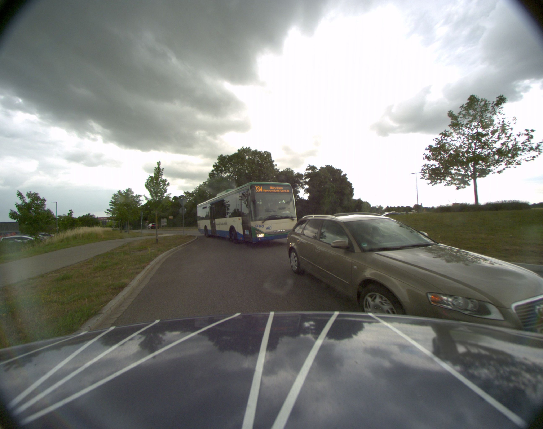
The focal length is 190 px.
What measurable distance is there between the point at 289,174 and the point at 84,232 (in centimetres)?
3586

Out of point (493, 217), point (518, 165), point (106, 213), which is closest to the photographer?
point (493, 217)

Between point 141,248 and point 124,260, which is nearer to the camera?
point 124,260

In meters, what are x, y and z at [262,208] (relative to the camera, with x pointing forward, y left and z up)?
(10.58, 0.54, 0.44)

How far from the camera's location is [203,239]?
600 inches

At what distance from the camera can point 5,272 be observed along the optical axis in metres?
6.78

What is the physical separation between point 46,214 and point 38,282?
25.1 m

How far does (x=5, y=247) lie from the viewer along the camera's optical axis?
49.2 feet

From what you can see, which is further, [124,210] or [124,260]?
[124,210]

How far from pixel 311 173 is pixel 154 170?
31631 millimetres

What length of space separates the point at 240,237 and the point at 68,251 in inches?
440

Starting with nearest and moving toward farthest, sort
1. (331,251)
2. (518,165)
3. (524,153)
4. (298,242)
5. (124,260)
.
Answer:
(331,251)
(298,242)
(124,260)
(524,153)
(518,165)

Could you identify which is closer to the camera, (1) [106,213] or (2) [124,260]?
(2) [124,260]

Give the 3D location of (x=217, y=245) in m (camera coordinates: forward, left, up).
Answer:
(11.05, 3.17, -1.68)

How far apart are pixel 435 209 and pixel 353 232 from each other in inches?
572

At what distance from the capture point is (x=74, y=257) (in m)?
9.14

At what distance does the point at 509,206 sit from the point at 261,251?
14277mm

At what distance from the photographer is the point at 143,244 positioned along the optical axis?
13019 mm

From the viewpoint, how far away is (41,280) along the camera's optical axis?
5303 mm

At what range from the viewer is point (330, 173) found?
48.1 meters

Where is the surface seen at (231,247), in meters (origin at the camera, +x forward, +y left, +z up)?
(10.28, 2.20, -1.64)

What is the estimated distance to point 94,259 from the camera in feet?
26.9

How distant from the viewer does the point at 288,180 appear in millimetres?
43116
